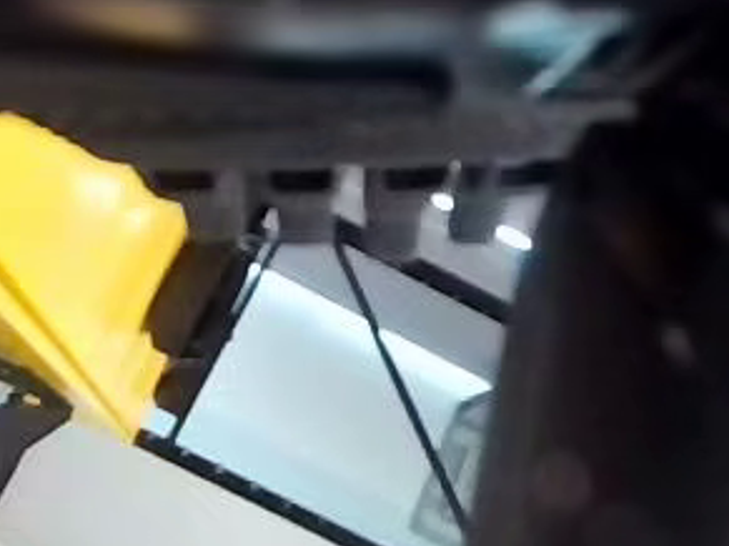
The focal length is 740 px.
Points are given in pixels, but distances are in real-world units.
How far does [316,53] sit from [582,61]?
0.066 feet

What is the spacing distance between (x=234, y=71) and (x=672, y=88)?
0.110 feet

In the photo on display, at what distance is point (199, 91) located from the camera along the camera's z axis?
2.48 inches

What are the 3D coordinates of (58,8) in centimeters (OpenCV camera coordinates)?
(-2.2, -1.9, 5.5)

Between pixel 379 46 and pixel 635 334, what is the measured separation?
0.03 m

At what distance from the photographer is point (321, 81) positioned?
0.205ft

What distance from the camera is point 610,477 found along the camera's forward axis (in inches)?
2.05

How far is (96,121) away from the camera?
6.8 cm

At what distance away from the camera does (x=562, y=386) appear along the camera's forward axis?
5.6cm

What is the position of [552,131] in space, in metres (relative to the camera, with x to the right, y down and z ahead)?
(0.016, -0.012, 0.067)

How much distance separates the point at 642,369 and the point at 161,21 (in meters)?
0.04

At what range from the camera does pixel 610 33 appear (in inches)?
2.23

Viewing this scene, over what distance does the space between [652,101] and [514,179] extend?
2.3 centimetres

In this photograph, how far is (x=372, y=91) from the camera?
0.06m

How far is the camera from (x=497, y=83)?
0.200 feet

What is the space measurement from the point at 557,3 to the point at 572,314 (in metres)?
0.02

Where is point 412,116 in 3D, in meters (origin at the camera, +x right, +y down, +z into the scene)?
(0.004, -0.013, 0.067)

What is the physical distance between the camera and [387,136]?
71 millimetres
